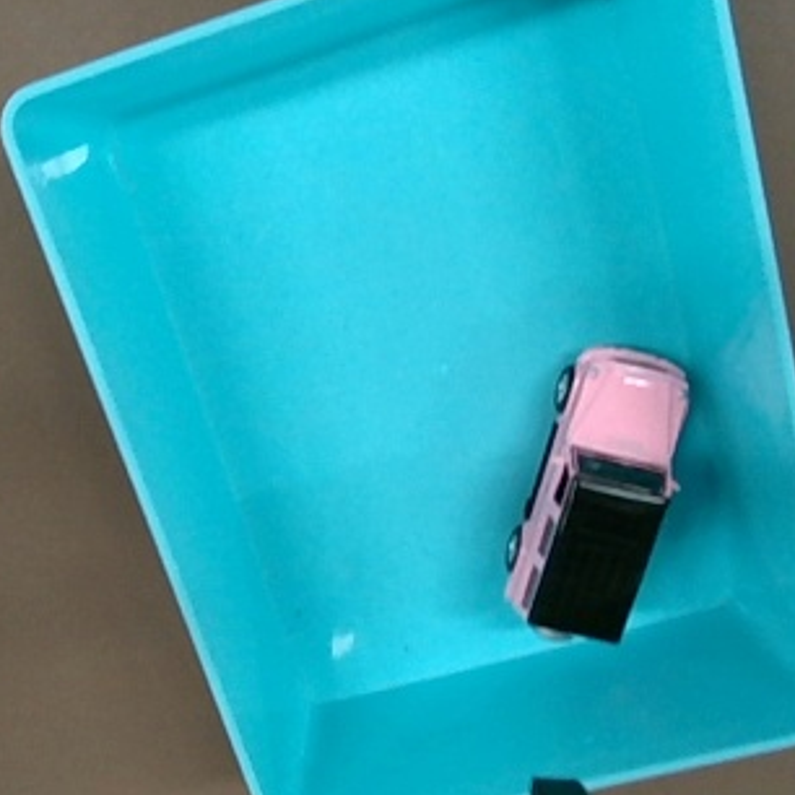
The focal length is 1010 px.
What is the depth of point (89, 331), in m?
0.368
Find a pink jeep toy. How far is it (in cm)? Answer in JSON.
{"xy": [578, 549], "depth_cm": 42.3}
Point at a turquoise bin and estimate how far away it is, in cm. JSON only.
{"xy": [341, 211], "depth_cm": 44.3}
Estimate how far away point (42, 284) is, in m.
0.461
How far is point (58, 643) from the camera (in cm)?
51.2
